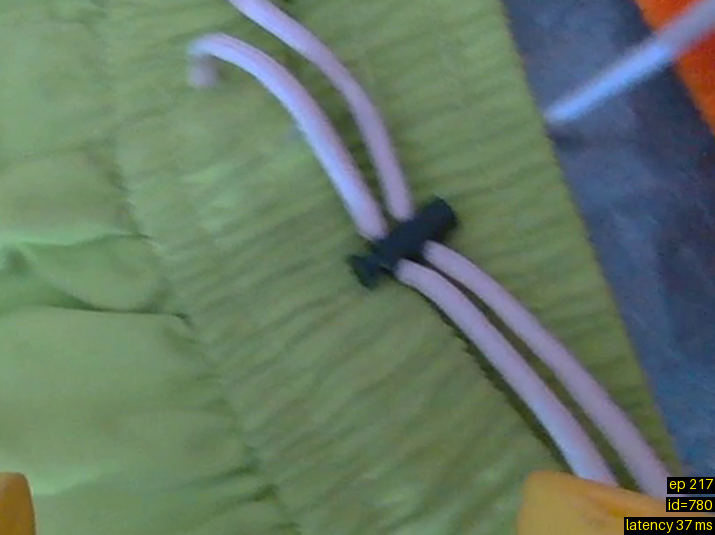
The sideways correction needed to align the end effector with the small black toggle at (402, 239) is 1 inch to the right.
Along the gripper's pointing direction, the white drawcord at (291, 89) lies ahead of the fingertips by 3 inches.
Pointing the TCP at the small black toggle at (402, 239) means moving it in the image up.
